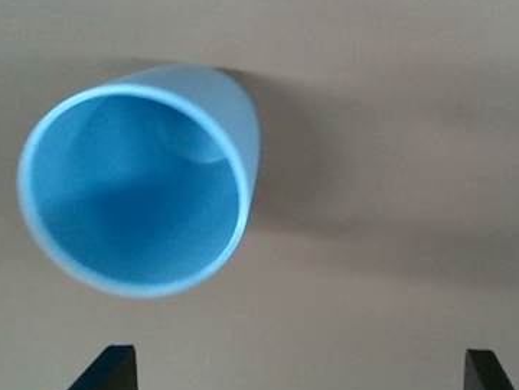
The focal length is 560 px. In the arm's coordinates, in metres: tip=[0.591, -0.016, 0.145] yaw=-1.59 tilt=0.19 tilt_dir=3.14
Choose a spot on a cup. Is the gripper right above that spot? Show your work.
Cup: at (144, 182)
Spot straight below the gripper: (318, 187)
Offset right in the picture ≈ -0.082 m
Offset up in the picture ≈ 0.015 m
Picture right, in the arm's axes = (cos(yaw), sin(yaw)) = (cos(-1.59), sin(-1.59)) = (-0.019, -1.000)
Picture up, in the arm's axes = (-sin(yaw), cos(yaw)) = (1.000, -0.019)
Move = offset right × picture right + offset up × picture up = -0.082 × (-0.019, -1.000) + 0.015 × (1.000, -0.019) = (0.017, 0.082) m
New position = tip + move = (0.591, -0.016) + (0.017, 0.082) = (0.608, 0.066) m
Length of the move = √(0.017² + 0.082²) = 0.084 m
Lined up (within 0.02 m)? 0.084 ≥ 0.02, so no
